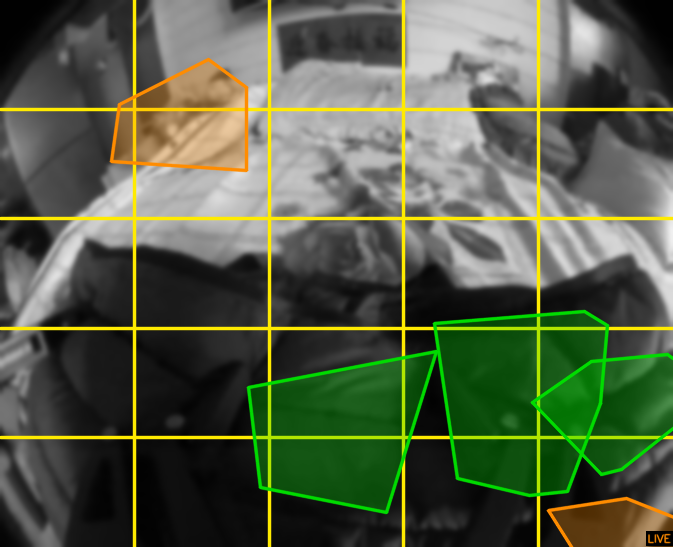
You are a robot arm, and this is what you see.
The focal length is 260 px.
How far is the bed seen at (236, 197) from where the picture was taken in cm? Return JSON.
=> {"result_cm": 31.8}
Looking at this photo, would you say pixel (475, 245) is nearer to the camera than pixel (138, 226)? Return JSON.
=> {"result": true}
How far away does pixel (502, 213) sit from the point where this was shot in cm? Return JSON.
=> {"result_cm": 25.2}
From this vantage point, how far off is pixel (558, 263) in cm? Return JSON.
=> {"result_cm": 18.5}
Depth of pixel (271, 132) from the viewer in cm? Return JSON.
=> {"result_cm": 61.5}
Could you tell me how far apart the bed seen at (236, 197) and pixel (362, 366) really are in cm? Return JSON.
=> {"result_cm": 30.5}
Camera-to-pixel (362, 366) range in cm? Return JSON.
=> {"result_cm": 11.4}
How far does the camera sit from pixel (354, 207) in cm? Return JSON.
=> {"result_cm": 26.4}
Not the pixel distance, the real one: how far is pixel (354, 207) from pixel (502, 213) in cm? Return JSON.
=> {"result_cm": 17.8}
